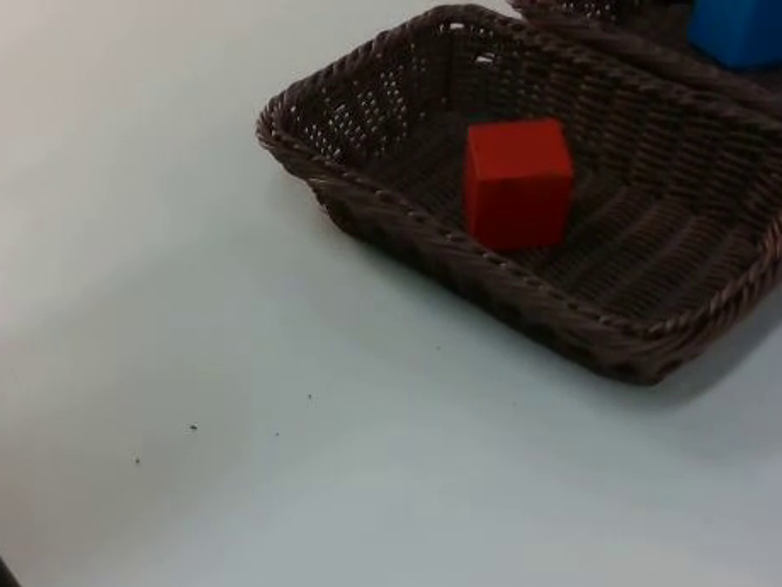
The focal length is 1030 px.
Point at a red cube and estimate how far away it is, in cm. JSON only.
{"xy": [519, 165], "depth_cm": 55.1}
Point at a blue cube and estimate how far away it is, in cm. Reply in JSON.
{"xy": [742, 33], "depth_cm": 65.4}
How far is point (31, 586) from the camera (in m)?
0.47
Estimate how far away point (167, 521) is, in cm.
49.3
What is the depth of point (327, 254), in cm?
61.5
